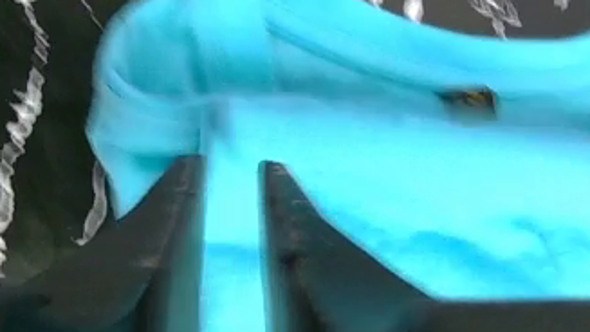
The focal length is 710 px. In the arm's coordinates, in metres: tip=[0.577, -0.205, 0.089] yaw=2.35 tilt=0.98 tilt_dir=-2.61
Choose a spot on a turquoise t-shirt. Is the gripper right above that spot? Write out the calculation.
Turquoise t-shirt: at (246, 62)
Going straight down, the gripper lands at: (153, 168)
Gap right in the picture: about 0.025 m
Gap up in the picture: about 0.033 m
Picture right, in the arm's axes = (cos(yaw), sin(yaw)) = (cos(2.35), sin(2.35)) = (-0.703, 0.711)
Picture up, in the arm's axes = (-sin(yaw), cos(yaw)) = (-0.711, -0.703)
Move = gap right * picture right + gap up * picture up = 0.025 * (-0.703, 0.711) + 0.033 * (-0.711, -0.703) = (-0.041, -0.005) m
Target = tip + move = (0.577, -0.205) + (-0.041, -0.005) = (0.536, -0.210) m
Length of the move = sqrt((-0.041)^2 + (-0.005)^2) = 0.041 m
Lined up (within 0.02 m)? 0.041 >= 0.02, so no
